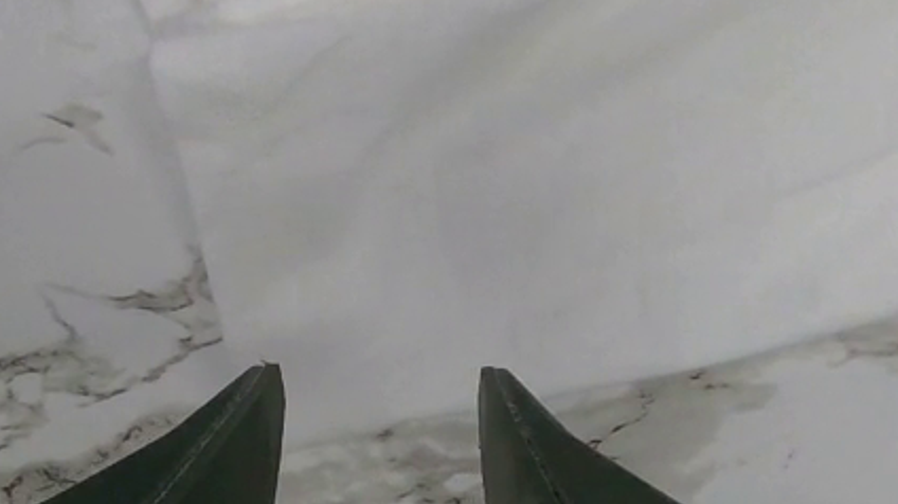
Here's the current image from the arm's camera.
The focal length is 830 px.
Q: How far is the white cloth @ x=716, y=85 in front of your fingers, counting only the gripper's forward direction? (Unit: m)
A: 0.087 m.
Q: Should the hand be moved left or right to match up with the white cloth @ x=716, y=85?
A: Right.
